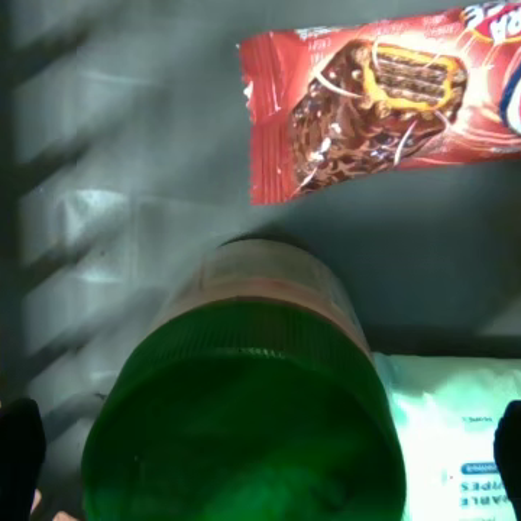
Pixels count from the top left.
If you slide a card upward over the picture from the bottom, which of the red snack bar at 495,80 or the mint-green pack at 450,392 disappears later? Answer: The red snack bar.
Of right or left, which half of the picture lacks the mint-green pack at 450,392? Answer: Left.
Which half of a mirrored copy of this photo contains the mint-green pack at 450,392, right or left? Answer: Left.
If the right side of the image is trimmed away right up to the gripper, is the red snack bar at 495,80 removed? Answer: Yes.
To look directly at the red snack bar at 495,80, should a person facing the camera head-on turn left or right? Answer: Left.
